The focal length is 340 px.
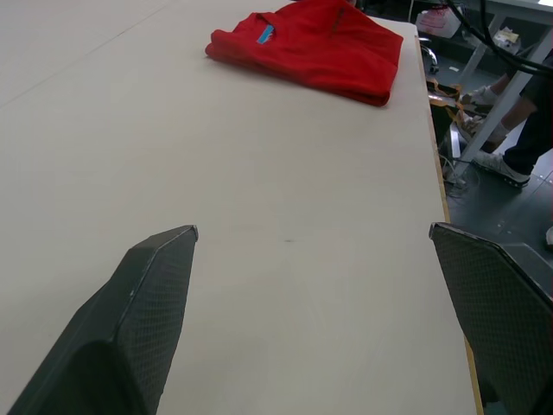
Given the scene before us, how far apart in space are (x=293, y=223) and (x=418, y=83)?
0.287 m

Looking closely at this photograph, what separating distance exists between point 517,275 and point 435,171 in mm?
238

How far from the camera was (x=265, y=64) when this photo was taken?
1.203ft

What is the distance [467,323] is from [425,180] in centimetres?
20.9

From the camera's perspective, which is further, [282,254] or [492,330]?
[282,254]

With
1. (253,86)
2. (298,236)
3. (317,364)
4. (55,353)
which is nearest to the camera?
(55,353)

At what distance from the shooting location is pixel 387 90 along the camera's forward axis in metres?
0.354

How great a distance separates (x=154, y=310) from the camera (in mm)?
69

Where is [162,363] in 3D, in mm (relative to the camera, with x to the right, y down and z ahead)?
(-24, 33, 71)

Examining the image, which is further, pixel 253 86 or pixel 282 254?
pixel 253 86

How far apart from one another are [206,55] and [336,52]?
0.539 feet

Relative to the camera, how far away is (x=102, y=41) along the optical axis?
38.3 centimetres

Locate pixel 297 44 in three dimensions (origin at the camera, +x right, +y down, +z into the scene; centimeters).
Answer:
(2.8, -20.7, 43.1)

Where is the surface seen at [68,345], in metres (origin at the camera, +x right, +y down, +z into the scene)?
(-0.034, 0.023, 0.056)

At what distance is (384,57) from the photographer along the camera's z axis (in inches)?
17.23

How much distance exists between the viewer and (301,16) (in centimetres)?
48.0

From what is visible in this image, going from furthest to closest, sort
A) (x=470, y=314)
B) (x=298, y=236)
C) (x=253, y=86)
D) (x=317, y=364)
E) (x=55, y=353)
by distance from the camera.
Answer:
(x=253, y=86) > (x=298, y=236) > (x=317, y=364) > (x=470, y=314) > (x=55, y=353)

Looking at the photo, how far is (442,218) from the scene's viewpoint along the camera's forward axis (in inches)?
9.49

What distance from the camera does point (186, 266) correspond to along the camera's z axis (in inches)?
3.67

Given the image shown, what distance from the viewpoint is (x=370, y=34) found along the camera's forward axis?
0.478 m

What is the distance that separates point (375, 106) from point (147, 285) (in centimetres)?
32.8

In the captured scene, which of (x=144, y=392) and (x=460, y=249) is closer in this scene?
(x=144, y=392)

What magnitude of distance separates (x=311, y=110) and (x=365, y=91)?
76mm
